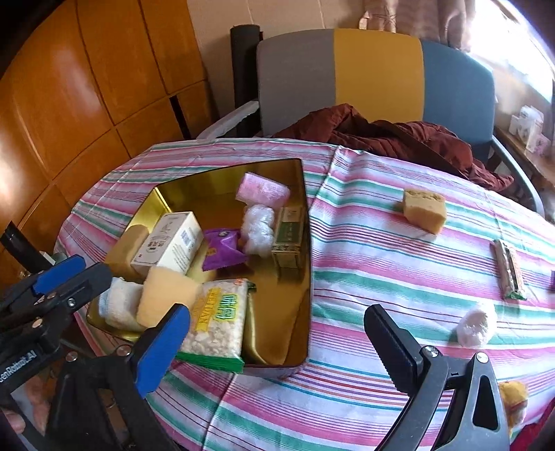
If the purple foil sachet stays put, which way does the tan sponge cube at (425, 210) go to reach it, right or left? left
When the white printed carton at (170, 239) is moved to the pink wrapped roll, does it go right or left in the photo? right
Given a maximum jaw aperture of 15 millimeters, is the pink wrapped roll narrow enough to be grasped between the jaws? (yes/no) no
